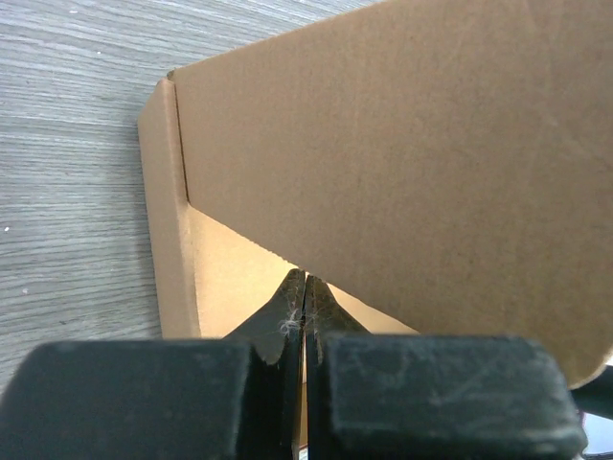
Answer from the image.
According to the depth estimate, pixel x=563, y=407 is three centimetres from the camera.
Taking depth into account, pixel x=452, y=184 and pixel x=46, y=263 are nineteen centimetres apart.
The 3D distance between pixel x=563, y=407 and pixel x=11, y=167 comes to twenty-two centimetres.
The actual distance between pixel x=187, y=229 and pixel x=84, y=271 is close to seven centimetres.
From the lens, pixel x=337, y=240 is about ten centimetres away.
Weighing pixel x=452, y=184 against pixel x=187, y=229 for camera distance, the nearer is pixel x=452, y=184.
